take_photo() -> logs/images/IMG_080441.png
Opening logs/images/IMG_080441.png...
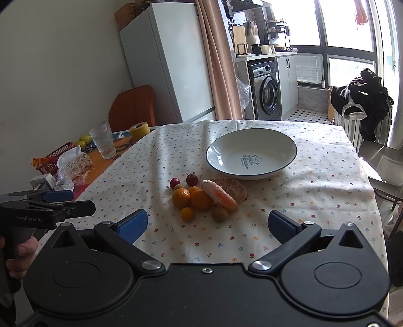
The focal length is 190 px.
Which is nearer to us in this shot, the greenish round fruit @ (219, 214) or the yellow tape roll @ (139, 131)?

the greenish round fruit

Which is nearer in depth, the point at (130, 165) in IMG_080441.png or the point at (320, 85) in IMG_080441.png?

the point at (130, 165) in IMG_080441.png

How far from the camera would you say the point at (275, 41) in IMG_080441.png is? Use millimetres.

2225 mm

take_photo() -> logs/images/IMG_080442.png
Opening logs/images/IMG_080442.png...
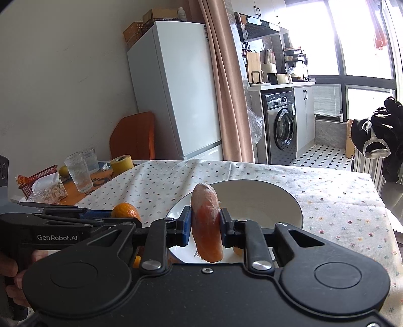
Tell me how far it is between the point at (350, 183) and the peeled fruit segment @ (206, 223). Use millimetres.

365 mm

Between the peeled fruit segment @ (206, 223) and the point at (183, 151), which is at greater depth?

the point at (183, 151)

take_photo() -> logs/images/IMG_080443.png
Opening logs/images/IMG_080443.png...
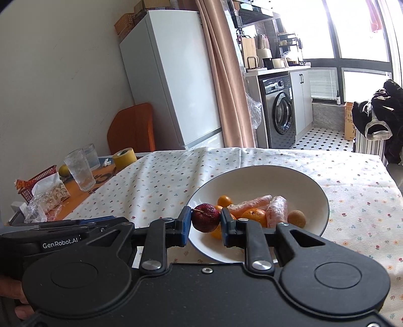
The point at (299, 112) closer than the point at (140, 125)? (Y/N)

N

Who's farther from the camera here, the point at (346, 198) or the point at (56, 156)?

the point at (56, 156)

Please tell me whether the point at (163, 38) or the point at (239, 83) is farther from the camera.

the point at (239, 83)

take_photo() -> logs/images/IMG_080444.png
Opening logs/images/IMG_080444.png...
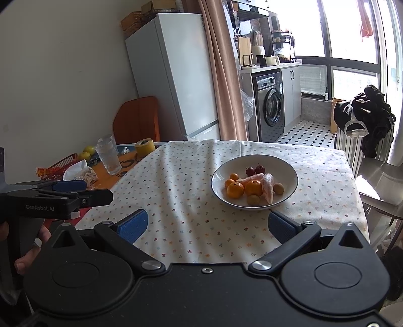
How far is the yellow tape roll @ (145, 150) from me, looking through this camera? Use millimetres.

727 mm

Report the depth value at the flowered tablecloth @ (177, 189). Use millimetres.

508 mm

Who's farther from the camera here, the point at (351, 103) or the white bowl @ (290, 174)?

the point at (351, 103)

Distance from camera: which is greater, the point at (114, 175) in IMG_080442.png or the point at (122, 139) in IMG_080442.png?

the point at (122, 139) in IMG_080442.png

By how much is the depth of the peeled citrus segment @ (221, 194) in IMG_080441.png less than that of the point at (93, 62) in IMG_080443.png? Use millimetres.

739 mm

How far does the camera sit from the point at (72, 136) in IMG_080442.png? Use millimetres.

1095 mm

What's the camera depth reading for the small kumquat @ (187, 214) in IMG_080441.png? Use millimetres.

317 mm

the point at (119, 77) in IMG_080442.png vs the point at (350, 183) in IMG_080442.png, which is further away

the point at (119, 77) in IMG_080442.png

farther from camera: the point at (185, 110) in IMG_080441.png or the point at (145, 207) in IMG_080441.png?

the point at (185, 110) in IMG_080441.png

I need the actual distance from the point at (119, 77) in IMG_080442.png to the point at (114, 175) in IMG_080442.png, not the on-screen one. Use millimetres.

1016 mm

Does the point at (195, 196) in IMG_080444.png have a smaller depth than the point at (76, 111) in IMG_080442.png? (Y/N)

Y

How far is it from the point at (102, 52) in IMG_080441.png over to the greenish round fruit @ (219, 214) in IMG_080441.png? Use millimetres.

1526 mm

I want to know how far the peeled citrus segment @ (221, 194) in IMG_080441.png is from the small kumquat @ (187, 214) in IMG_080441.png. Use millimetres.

69 mm

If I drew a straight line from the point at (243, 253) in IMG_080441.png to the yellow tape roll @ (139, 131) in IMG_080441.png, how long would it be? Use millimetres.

613 mm

